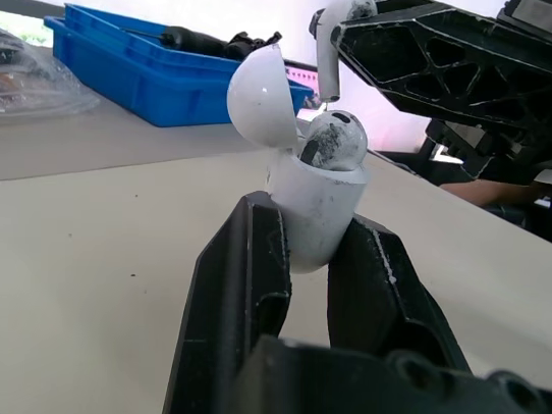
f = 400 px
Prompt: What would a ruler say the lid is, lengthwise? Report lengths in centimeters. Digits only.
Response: 1.8

